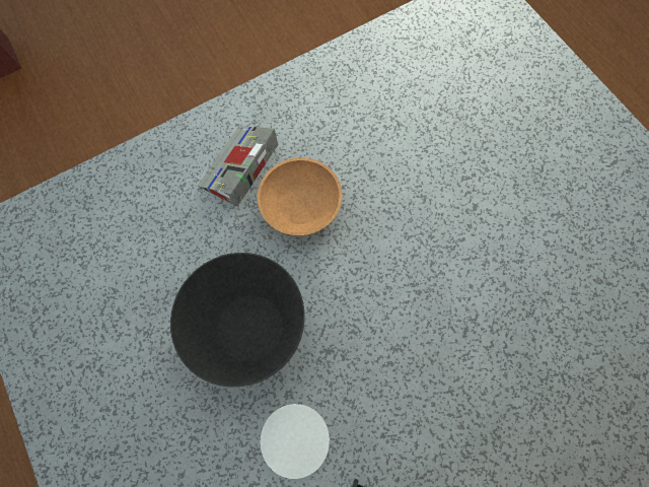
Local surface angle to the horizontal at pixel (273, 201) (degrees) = 40
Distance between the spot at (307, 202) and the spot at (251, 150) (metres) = 0.115
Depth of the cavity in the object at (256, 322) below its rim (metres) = 0.087
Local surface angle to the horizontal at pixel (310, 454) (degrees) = 0
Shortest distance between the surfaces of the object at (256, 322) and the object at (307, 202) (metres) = 0.061
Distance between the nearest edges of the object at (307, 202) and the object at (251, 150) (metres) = 0.024
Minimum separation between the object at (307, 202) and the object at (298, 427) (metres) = 0.229
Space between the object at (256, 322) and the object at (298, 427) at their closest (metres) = 0.056
